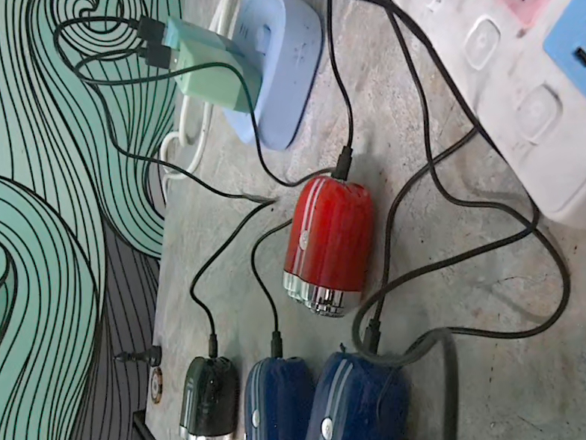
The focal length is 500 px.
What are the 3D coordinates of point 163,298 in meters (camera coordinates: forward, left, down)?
(0.648, 0.142, 0.089)

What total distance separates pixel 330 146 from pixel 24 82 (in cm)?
47.8

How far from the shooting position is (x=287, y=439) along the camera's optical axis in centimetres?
29.6

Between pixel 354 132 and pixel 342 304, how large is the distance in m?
0.096

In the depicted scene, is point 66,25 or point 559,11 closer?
point 559,11

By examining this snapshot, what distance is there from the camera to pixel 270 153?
1.342ft

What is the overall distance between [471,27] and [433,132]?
0.059 m

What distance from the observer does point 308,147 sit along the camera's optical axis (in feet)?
1.163

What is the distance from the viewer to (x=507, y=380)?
18.0cm

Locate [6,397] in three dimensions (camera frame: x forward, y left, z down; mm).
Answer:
(676, 318, 197)

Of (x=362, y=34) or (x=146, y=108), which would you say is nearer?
(x=362, y=34)

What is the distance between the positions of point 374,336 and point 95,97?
55.9cm

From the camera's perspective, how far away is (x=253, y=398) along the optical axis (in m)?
0.325

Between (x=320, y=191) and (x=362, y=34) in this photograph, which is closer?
(x=320, y=191)

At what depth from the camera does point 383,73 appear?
0.285 metres

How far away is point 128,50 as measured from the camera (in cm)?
72.3

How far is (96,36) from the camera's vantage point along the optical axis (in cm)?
70.9

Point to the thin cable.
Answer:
(451,395)
